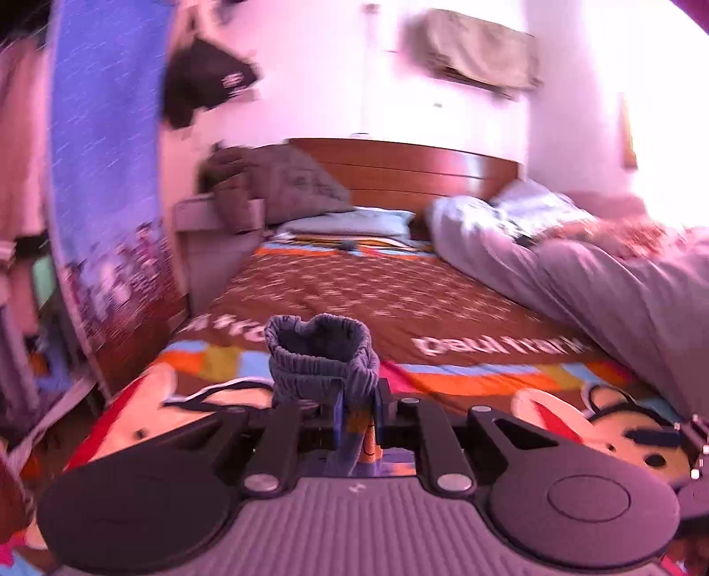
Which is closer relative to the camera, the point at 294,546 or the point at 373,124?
the point at 294,546

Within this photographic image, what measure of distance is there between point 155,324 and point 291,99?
4.985 feet

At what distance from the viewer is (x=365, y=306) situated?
78.5 centimetres

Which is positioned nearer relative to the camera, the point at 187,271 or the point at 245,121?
the point at 187,271

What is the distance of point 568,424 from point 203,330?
0.625 metres

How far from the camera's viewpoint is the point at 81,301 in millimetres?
645

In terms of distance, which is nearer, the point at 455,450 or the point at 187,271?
the point at 455,450

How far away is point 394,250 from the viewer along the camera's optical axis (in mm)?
1459

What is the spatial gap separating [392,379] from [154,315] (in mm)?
918

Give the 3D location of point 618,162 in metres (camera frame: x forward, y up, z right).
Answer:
(1.060, 0.672, 1.214)

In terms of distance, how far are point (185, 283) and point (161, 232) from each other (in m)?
0.517

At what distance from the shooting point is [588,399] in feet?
1.433

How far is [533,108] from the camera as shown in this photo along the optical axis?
1663mm

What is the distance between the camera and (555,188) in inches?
63.36

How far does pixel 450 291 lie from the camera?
93.5 cm

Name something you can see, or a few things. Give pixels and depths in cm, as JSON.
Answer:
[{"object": "rumpled grey duvet", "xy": [598, 284], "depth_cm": 58.6}, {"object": "nightstand", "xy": [208, 230], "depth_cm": 138.4}, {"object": "wooden headboard", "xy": [399, 172], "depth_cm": 179.9}, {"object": "blue curtain", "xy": [102, 154], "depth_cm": 67.0}, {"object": "colourful printed bedspread", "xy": [399, 301], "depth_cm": 83.9}]

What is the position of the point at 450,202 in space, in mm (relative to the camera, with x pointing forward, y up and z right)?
(1551, 520, 466)

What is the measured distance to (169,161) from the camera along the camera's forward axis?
1.187 metres
